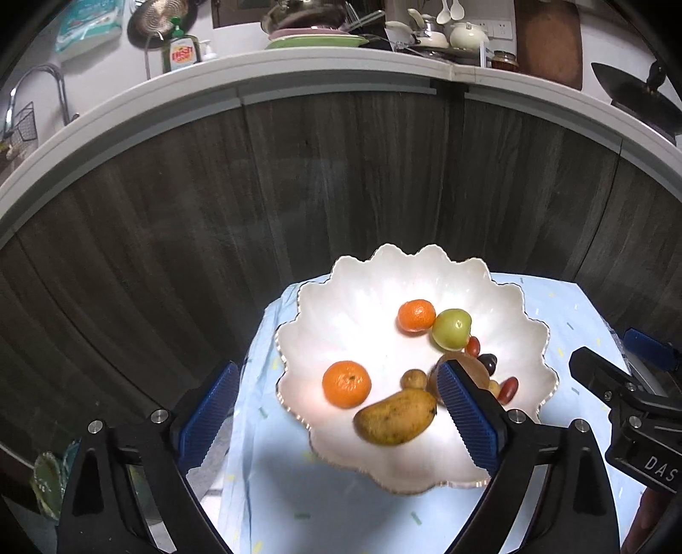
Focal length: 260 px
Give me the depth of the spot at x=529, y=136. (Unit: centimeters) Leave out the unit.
32.7
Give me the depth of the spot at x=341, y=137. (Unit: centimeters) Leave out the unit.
37.7
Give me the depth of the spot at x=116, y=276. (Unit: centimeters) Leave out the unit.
28.9
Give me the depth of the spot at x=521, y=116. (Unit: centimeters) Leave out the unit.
31.7
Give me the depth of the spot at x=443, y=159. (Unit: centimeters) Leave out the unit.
53.2
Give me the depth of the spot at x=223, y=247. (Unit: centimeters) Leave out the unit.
37.9
